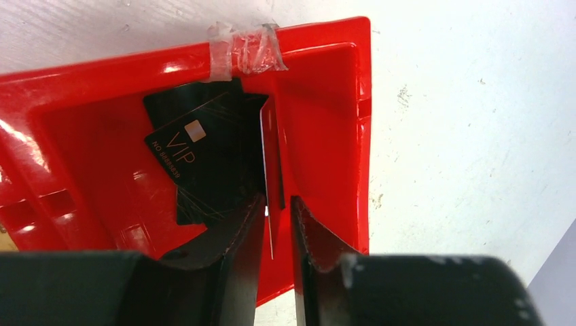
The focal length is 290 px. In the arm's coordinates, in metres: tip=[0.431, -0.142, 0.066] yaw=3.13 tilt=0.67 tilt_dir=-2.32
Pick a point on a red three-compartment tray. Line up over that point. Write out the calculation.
Red three-compartment tray: pixel (89, 101)
Spot straight below the gripper: (242, 165)
Error right in the picture: about -0.067 m
Error up in the picture: about 0.060 m
Picture right, in the arm's axes = (cos(yaw), sin(yaw)) = (cos(3.13), sin(3.13)) = (-1.000, 0.012)
Picture up, in the arm's axes = (-sin(yaw), cos(yaw)) = (-0.012, -1.000)
Move = error right * picture right + error up * picture up = -0.067 * (-1.000, 0.012) + 0.060 * (-0.012, -1.000) = (0.066, -0.061) m
New position = tip + move = (0.431, -0.142) + (0.066, -0.061) = (0.497, -0.203) m
Distance to move = sqrt(0.066^2 + (-0.061)^2) = 0.090 m
Already lined up (within 0.02 m)? 0.090 >= 0.02, so no
